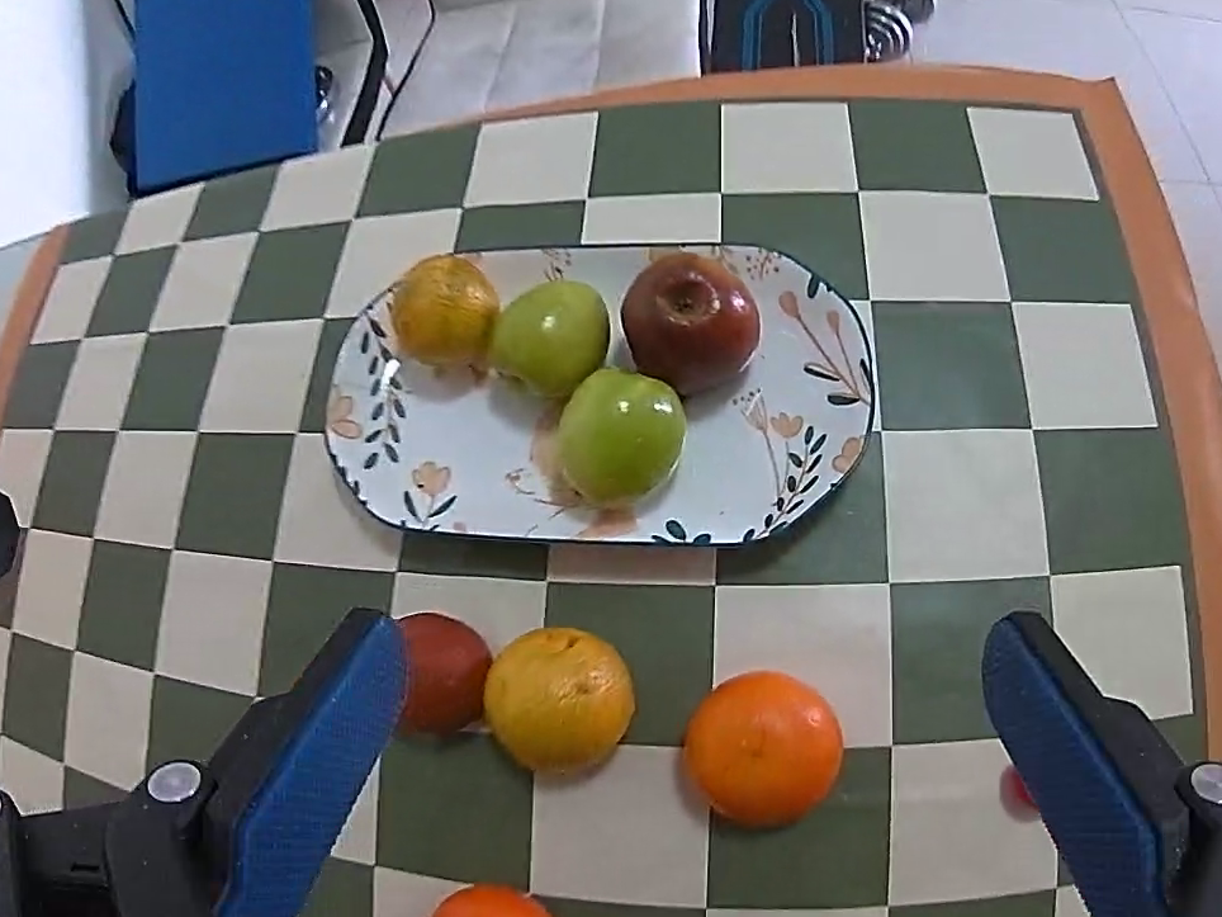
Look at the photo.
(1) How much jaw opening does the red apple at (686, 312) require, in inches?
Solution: About 2.4 in.
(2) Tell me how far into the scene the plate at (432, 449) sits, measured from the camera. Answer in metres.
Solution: About 0.395 m.
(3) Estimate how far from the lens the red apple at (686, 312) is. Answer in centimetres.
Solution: About 35.2 cm.
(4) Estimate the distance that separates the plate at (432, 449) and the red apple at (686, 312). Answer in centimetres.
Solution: About 15.4 cm.
